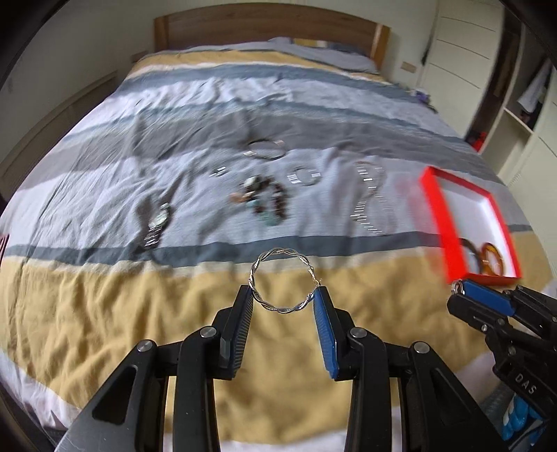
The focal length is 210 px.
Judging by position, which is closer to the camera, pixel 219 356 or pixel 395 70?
pixel 219 356

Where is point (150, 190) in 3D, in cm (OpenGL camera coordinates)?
(-18.3, 6.5, -25.2)

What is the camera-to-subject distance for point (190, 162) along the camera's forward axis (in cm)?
29.2

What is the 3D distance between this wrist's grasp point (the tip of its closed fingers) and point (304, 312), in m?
0.06

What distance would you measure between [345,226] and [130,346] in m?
0.27

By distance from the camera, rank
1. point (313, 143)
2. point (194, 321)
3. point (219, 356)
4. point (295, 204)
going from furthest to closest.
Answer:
point (313, 143)
point (295, 204)
point (194, 321)
point (219, 356)

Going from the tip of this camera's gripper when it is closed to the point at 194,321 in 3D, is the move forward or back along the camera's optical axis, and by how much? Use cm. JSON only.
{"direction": "forward", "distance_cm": 3.7}

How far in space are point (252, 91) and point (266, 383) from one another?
67.5cm

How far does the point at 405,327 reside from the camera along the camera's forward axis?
0.18m

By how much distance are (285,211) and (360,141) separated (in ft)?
0.89

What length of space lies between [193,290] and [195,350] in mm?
131

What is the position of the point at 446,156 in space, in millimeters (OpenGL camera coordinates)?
(457, 225, -439)

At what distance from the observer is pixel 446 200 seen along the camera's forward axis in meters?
0.31

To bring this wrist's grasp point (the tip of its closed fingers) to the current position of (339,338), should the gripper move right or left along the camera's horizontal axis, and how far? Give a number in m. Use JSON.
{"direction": "right", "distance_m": 0.023}

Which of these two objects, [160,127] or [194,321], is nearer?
[194,321]

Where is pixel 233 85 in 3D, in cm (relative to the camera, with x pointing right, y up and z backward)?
(-16.5, 50.3, -57.0)

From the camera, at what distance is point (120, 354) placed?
135mm

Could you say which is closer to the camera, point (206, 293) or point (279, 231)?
point (206, 293)

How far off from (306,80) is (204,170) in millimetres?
705

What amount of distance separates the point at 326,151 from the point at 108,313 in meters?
0.39

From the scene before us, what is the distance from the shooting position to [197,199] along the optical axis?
0.830 feet

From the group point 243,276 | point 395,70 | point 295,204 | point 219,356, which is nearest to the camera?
point 219,356

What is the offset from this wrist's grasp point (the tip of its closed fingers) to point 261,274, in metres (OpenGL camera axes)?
(-0.021, -0.001, -0.074)

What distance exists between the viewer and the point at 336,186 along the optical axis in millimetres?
291

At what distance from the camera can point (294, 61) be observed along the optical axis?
3.066 ft

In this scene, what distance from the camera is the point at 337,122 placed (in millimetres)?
444

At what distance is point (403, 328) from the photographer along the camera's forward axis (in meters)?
0.18
